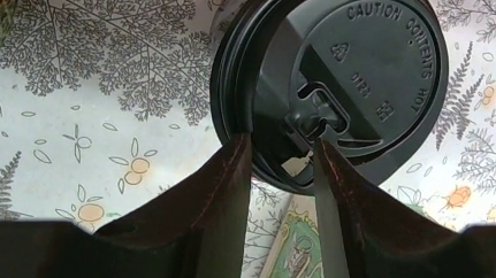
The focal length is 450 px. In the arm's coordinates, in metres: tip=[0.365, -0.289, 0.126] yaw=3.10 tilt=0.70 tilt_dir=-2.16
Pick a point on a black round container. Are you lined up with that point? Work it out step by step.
Black round container: at (334, 54)
Spot straight below the gripper: (270, 136)
Offset right in the picture ~ 0.022 m
Offset up in the picture ~ 0.028 m
Picture right, in the arm's axes = (cos(yaw), sin(yaw)) = (cos(3.10), sin(3.10)) = (-0.999, 0.042)
Picture up, in the arm's axes = (-sin(yaw), cos(yaw)) = (-0.042, -0.999)
Move = offset right * picture right + offset up * picture up = 0.022 * (-0.999, 0.042) + 0.028 * (-0.042, -0.999) = (-0.023, -0.027) m
Target = tip + move = (0.365, -0.289) + (-0.023, -0.027) = (0.342, -0.316) m
Length of the move = sqrt((-0.023)**2 + (-0.027)**2) = 0.035 m
Lined up (within 0.02 m)? 0.035 >= 0.02, so no
